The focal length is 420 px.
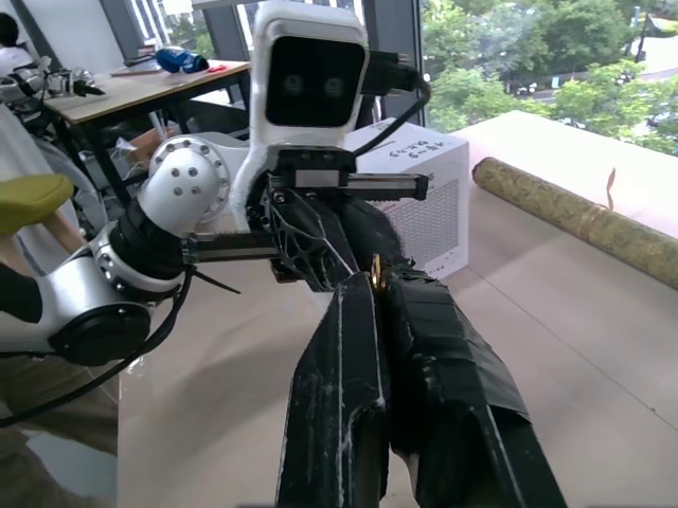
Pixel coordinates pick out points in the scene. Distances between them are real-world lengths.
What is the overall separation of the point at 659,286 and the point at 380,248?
1.126 ft

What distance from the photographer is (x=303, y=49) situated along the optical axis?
0.530 ft

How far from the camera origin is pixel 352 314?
72mm

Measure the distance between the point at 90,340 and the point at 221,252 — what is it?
0.533ft

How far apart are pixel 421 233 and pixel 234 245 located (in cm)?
25.0

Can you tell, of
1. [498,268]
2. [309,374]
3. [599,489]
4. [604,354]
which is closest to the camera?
[309,374]

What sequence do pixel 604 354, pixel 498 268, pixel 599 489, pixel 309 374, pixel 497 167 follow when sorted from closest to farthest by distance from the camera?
1. pixel 309 374
2. pixel 599 489
3. pixel 604 354
4. pixel 498 268
5. pixel 497 167

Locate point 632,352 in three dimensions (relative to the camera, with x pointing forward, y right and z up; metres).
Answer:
(0.313, 0.226, -0.075)

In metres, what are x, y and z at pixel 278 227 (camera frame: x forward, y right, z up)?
(0.164, -0.021, 0.010)

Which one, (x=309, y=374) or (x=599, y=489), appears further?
(x=599, y=489)

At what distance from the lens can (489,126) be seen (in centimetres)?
73.7

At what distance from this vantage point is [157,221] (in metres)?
0.27

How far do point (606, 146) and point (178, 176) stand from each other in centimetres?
58.3

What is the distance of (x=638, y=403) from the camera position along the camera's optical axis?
0.925 feet

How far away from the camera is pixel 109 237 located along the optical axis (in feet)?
0.94

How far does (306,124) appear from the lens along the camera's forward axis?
0.19 metres

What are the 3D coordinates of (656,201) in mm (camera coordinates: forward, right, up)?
(450, 350, 56)

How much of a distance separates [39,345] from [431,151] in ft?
1.09

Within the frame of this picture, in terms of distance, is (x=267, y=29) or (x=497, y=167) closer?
(x=267, y=29)

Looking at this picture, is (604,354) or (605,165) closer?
(604,354)

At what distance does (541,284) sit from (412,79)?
10.67 inches

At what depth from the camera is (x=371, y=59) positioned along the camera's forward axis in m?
0.18

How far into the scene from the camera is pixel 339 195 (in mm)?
180
